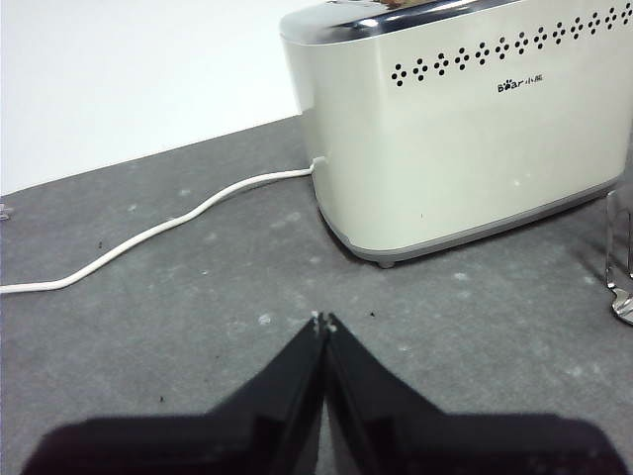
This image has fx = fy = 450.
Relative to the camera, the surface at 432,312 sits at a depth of 0.302 m.
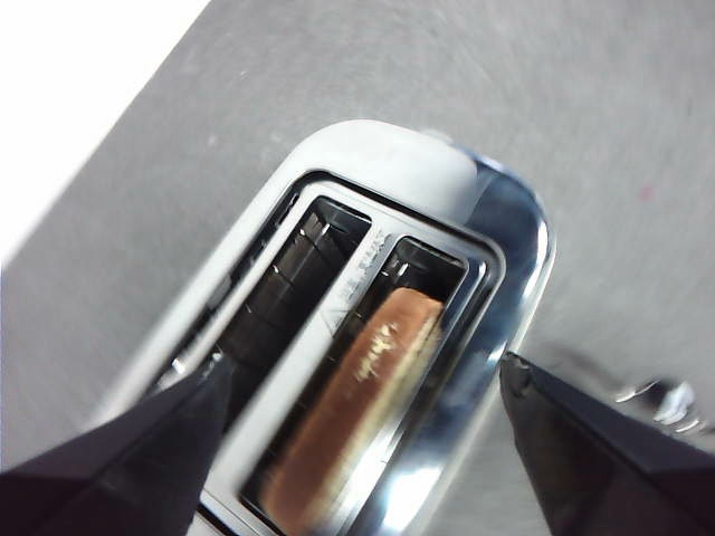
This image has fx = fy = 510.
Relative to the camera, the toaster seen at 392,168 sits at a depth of 0.268 m.
